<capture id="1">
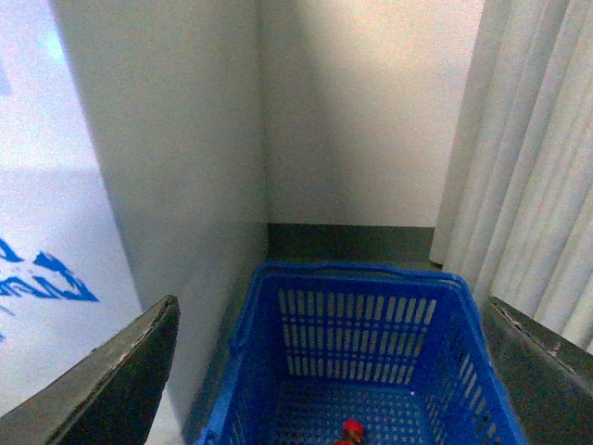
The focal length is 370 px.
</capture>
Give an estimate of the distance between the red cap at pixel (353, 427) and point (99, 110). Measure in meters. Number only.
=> 0.593
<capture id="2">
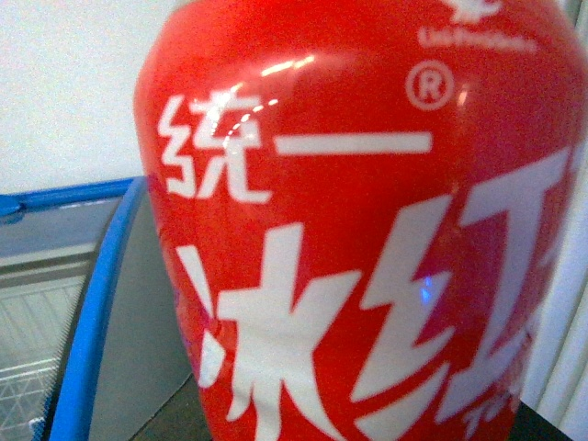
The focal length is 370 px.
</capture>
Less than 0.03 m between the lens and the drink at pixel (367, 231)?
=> Nope
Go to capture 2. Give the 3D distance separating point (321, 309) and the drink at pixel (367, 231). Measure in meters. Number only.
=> 0.020
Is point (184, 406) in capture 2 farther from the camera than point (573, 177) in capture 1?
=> Nope
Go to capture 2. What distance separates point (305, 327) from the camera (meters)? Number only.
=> 0.078
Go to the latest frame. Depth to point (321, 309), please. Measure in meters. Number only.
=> 0.078
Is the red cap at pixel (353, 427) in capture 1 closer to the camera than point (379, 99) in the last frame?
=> Nope
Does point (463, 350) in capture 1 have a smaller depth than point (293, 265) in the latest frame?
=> Nope
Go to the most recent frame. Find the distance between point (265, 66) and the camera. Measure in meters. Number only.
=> 0.086
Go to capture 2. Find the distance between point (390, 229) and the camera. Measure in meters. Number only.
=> 0.079
